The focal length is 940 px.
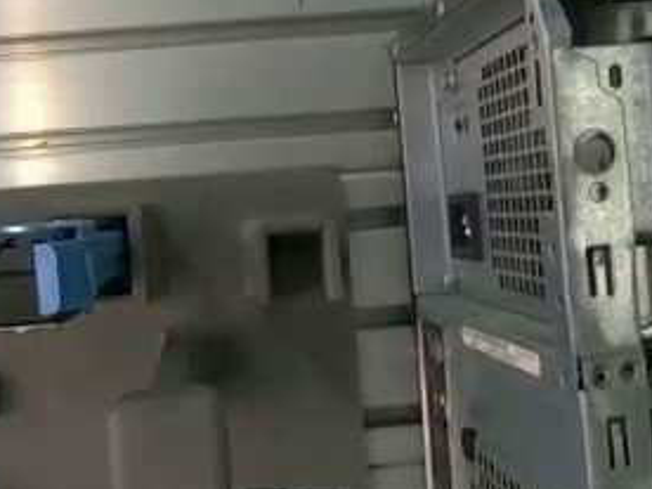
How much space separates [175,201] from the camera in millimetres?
369

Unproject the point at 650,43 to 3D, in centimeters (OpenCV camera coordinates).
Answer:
(7.3, -4.6, 21.7)

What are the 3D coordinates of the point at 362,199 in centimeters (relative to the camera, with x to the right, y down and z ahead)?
(1.4, -1.9, 38.2)

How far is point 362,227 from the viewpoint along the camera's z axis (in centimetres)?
38.3

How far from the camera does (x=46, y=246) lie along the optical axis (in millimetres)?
208

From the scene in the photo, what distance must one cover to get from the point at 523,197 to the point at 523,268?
0.022 metres

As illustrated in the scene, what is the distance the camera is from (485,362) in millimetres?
286

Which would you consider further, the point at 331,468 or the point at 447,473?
the point at 331,468

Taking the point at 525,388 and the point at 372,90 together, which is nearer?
the point at 525,388

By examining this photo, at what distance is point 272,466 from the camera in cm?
37.5

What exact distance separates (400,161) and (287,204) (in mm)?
49

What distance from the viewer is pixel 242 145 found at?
37.6 cm

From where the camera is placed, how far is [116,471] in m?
0.231

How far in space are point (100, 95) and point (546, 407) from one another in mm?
219

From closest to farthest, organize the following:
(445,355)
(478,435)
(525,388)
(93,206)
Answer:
(525,388) → (478,435) → (445,355) → (93,206)

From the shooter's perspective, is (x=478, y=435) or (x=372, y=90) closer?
(x=478, y=435)

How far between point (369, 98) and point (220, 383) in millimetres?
129

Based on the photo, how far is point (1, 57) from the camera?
0.363 m

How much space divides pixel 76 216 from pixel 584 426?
8.92 inches

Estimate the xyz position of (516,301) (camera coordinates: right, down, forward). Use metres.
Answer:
(0.058, 0.017, 0.298)

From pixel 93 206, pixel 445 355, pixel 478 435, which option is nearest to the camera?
pixel 478 435

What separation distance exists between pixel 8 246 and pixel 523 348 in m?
0.132

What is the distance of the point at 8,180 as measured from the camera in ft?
1.197
